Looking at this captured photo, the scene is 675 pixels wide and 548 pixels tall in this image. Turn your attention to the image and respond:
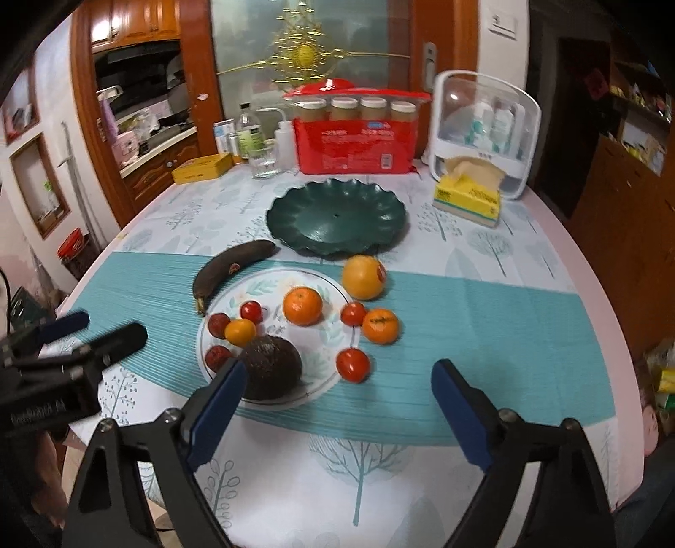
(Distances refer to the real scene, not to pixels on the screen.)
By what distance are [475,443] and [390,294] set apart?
0.266 metres

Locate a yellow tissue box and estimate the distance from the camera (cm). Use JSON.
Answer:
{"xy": [471, 196], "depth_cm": 41.6}

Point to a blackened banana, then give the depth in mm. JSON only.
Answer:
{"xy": [232, 270], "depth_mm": 352}

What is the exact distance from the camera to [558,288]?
0.321 metres

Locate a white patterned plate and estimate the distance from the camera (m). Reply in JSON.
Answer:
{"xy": [325, 350], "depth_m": 0.278}

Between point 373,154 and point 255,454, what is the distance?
0.608 meters

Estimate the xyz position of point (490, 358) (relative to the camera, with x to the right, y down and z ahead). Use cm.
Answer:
(17.9, 8.0, 25.8)

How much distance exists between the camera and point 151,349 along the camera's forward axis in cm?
27.5

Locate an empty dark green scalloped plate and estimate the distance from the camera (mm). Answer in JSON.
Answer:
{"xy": [338, 217], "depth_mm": 440}

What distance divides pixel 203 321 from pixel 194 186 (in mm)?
520

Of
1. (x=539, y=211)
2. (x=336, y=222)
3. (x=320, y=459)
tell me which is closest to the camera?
(x=320, y=459)

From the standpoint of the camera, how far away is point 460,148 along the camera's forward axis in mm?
459

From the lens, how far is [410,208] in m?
0.473

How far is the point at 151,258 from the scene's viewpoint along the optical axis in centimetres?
40.7

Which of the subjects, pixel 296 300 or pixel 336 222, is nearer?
pixel 296 300

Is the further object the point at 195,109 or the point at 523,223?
the point at 195,109

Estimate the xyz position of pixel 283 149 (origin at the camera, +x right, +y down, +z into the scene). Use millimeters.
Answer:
(-149, -384, 617)

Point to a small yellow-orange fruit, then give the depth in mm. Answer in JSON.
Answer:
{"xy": [239, 332], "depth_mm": 266}

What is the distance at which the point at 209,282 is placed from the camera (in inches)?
12.80

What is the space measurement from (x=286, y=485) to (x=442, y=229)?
440 millimetres

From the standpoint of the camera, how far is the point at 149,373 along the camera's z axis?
0.825 ft

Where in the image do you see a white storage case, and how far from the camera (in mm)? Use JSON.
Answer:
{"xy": [487, 131], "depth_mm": 462}

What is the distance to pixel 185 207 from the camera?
53.2 centimetres
